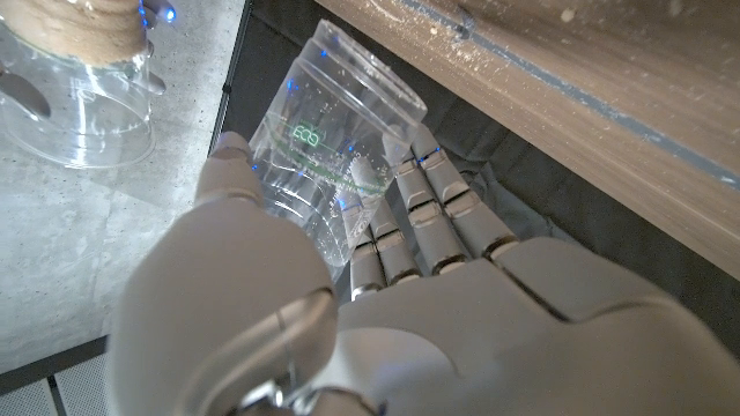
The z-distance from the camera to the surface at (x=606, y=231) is 358 millimeters.
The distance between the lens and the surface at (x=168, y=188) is 967 millimeters.
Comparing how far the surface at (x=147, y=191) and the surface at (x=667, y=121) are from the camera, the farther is the surface at (x=147, y=191).
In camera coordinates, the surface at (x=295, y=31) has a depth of 661 millimeters.
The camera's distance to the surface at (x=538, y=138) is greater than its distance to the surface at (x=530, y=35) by 192 millimeters.
